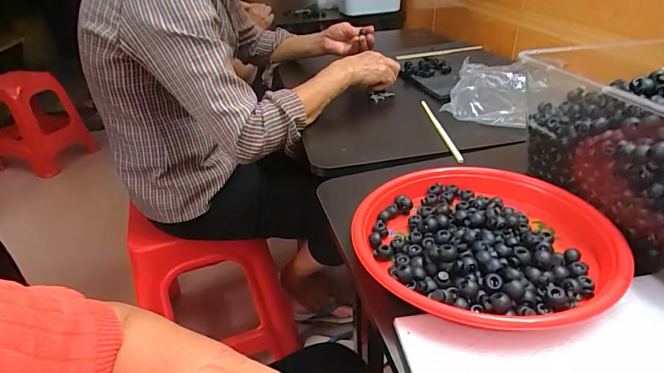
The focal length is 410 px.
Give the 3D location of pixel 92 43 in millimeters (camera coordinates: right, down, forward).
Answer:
(-382, -230, 656)

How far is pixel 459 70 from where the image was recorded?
33.19 inches

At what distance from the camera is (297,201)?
3.018 ft

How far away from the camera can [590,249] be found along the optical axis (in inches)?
15.27

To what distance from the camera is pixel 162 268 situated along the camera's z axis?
925mm

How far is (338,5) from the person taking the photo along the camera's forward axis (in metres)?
1.550

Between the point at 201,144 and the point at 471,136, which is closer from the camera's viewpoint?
the point at 471,136

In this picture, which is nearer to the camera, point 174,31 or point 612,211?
point 612,211

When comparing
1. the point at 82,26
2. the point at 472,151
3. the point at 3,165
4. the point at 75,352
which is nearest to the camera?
the point at 75,352

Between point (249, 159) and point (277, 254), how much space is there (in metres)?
0.737

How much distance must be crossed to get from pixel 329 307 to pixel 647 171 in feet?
3.217

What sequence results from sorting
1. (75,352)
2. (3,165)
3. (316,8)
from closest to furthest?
(75,352), (316,8), (3,165)

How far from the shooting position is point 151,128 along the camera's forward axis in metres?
0.758

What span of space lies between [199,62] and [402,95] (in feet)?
1.283

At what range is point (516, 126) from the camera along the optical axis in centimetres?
63.5

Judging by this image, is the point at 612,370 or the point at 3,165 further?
the point at 3,165

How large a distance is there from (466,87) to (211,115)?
0.453 meters

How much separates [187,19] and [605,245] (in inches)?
23.29

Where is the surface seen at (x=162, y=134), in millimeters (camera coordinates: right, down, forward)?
(-316, -98, 767)

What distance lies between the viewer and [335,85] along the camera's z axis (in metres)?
0.717

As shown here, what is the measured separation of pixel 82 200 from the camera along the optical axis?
2.242 metres

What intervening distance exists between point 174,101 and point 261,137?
22.3 centimetres

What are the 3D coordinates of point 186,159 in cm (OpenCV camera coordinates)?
(-28.7, -5.3, 80.8)
